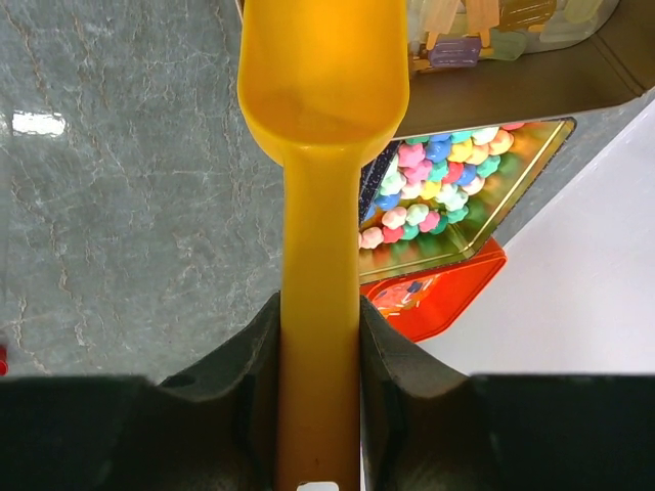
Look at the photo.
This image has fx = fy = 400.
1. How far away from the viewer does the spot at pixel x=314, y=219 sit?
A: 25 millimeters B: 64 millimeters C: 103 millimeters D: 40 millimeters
C
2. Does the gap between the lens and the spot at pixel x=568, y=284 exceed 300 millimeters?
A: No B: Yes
B
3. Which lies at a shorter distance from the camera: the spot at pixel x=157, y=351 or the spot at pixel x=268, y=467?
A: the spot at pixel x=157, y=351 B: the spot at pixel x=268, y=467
B
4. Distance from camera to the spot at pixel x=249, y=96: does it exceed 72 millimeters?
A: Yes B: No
A
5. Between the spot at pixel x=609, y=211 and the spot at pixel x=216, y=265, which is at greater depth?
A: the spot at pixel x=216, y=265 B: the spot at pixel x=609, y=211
B
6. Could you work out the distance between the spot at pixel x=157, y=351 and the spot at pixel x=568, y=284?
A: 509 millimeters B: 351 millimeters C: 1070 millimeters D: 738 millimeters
A
